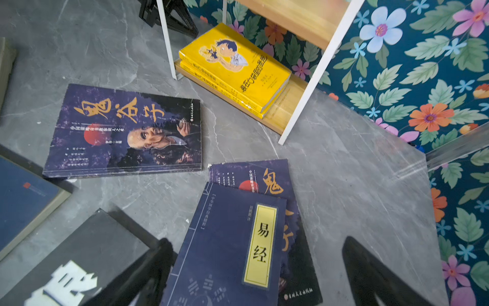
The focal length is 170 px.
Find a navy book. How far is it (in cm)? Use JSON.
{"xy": [226, 268], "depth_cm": 21.5}
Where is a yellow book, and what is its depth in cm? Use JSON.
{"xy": [233, 63], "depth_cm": 38.1}
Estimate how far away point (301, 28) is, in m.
0.222
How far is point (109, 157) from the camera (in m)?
0.266
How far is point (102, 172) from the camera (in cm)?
25.4
